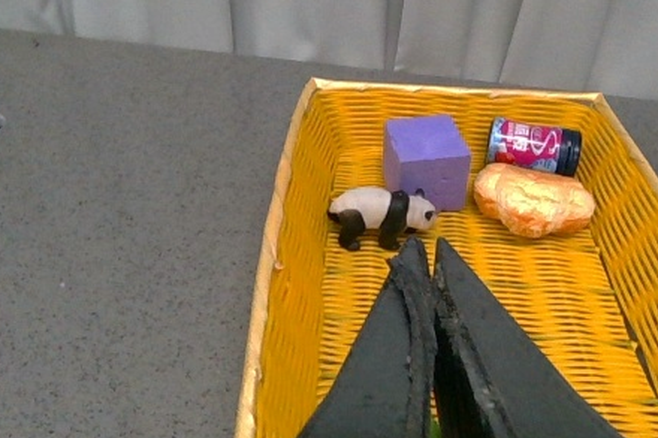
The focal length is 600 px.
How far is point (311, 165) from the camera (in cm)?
49.1
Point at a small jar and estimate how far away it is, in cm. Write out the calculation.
Pixel: (548, 148)
Opposite edges: (489, 138), (579, 154)
Apparent size = √((579 - 489)² + (154 - 138)²) = 91 px
Actual size ≈ 7.6 cm
Distance = focal length · actual size / apparent size = 600 · 7.6 / 91 = 50.1 cm
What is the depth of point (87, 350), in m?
0.381
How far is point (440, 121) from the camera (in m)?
0.499
